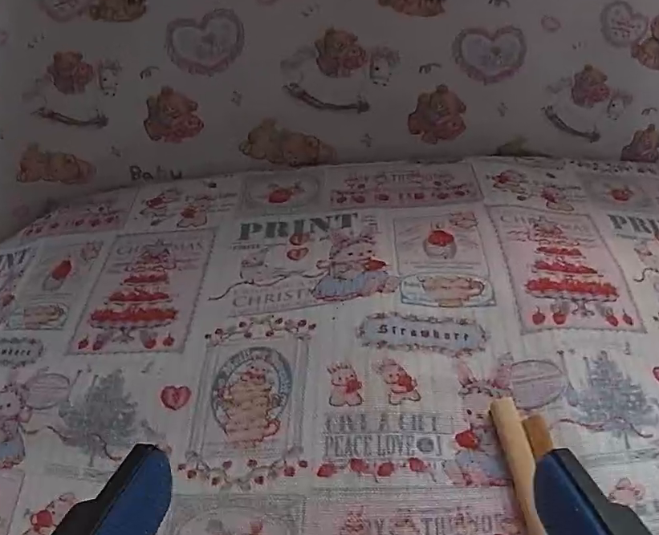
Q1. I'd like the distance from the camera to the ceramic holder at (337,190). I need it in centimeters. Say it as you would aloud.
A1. No ceramic holder in view.

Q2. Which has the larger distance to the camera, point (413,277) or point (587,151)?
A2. Point (587,151).

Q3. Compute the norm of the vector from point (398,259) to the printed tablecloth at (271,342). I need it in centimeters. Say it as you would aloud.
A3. Six centimetres.

